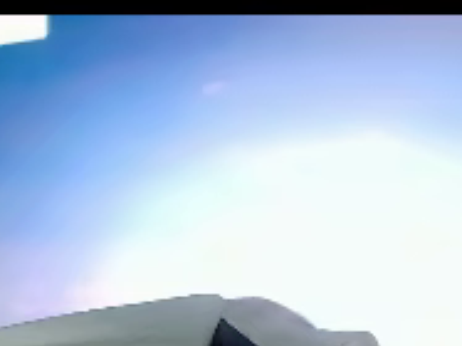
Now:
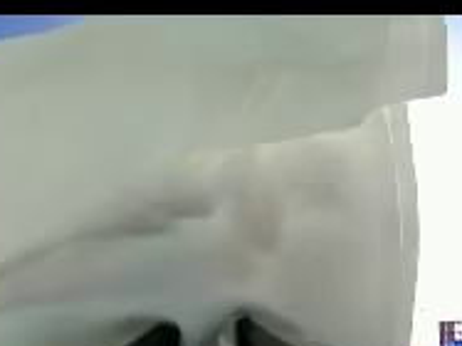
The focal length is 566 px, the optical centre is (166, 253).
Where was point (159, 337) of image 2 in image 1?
on the gripper
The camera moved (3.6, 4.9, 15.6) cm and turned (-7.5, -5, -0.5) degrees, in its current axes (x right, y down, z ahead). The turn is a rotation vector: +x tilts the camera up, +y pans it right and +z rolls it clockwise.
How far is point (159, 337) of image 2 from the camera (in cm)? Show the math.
In image 1: it moves with the camera, so can't triangulate
Depth ≈ 15.4 cm
